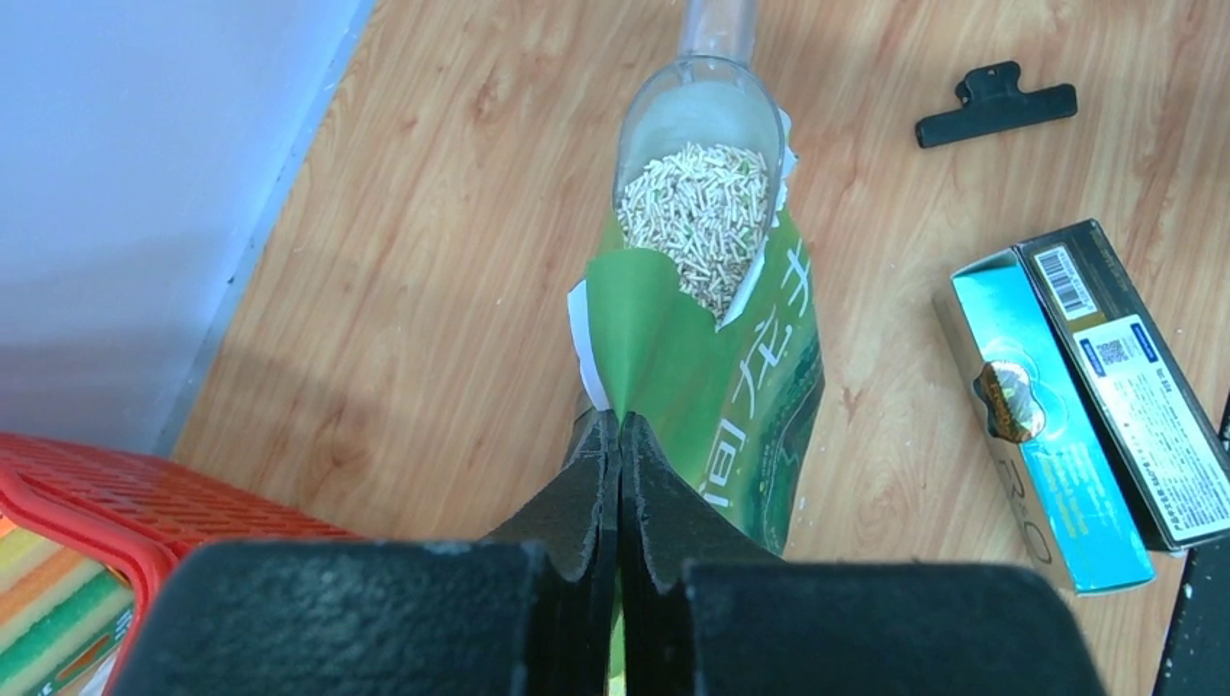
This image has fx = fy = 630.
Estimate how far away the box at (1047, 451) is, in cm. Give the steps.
Actual size ≈ 19.0 cm
Edges: (973, 265), (1103, 592)
Size in the image = √((1103 − 973)² + (592 − 265)²) = 352 px
Depth = focal length × actual size / size in the image = 630 × 19.0 / 352 = 34.0 cm
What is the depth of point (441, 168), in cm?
52.3
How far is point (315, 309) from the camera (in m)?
0.523
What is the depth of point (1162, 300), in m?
0.389
